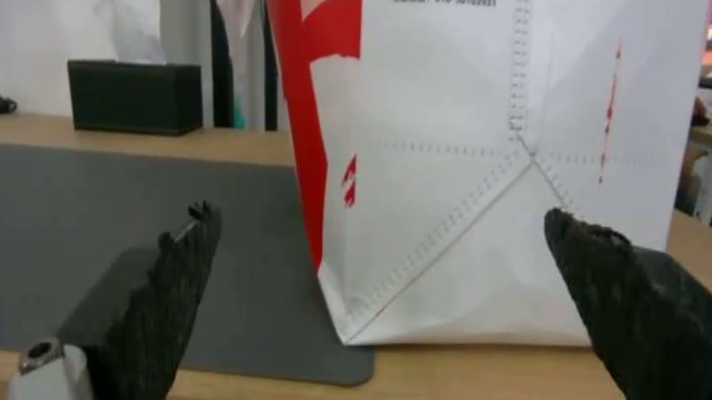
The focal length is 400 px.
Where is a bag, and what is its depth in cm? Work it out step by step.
Pixel: (481, 130)
Edges: (291, 135), (688, 135)
Apparent span = 688 - 291 = 397 px
Real span: about 23.2 cm
Depth = focal length * real span / apparent span = 400 * 23.2 / 397 = 23.4 cm
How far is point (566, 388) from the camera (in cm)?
22.1
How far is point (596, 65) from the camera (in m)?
0.213
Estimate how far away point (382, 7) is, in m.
0.212
